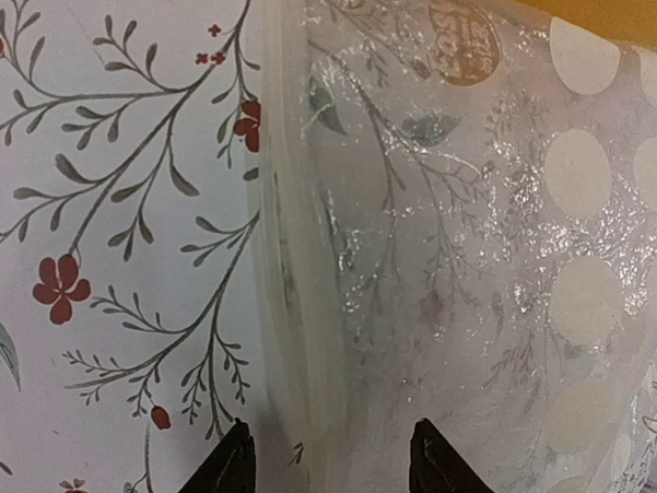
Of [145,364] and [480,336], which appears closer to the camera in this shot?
[145,364]

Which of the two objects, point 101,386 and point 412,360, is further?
point 412,360

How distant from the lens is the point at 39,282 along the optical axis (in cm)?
8.1

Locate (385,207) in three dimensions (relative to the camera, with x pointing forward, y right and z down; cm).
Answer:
(12.3, 1.9, -1.3)

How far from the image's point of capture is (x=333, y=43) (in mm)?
112

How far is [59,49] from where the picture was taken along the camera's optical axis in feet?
0.254

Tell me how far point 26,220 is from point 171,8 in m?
0.075

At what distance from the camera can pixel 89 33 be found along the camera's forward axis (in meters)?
0.081

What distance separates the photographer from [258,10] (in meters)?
0.101

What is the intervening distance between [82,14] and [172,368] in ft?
0.360

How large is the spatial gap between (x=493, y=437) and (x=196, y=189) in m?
0.174

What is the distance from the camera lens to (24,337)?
0.079 meters

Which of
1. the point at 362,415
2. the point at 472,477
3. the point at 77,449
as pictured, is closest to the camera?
the point at 472,477

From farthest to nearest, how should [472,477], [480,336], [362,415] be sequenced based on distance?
[480,336]
[362,415]
[472,477]

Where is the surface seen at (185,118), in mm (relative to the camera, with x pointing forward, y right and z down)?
(95, -40, -36)

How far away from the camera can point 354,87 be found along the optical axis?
0.116 m

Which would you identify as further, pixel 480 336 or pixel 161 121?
pixel 480 336

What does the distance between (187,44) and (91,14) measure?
0.109 feet

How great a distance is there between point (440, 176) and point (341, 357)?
7.3 cm

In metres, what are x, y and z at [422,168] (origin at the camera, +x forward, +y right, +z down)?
(0.128, 0.034, -0.028)

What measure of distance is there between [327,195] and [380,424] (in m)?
0.086

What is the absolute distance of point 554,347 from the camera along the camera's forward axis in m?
0.173

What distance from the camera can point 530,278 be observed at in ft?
0.518
